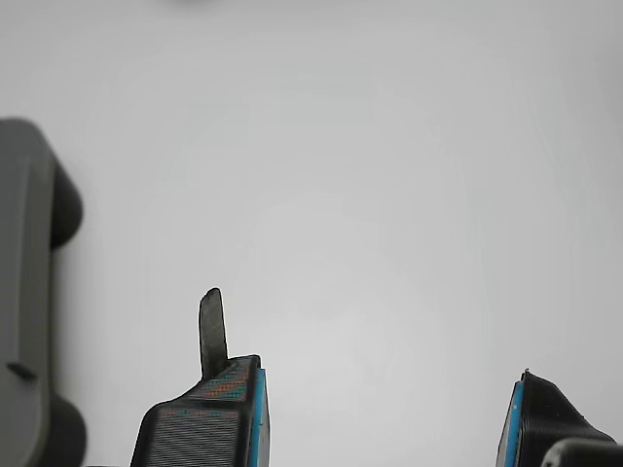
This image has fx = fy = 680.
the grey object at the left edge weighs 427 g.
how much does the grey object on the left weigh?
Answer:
427 g
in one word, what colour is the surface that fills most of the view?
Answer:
white
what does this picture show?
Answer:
it shows two dark gripper fingers with blue edges over a plain pale surface, with a grey object off to the left.
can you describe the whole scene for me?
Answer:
the view is mostly an empty, smooth, pale surface. two dark gripper fingers with blue on their inner sides come in from the bottom, and a blurry grey object with rounded dark parts is cut off by the left edge. there's also a bit of something dark and blurry at the very top.
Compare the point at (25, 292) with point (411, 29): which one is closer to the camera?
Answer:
the point at (25, 292)
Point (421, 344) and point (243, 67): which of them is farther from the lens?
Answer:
point (243, 67)
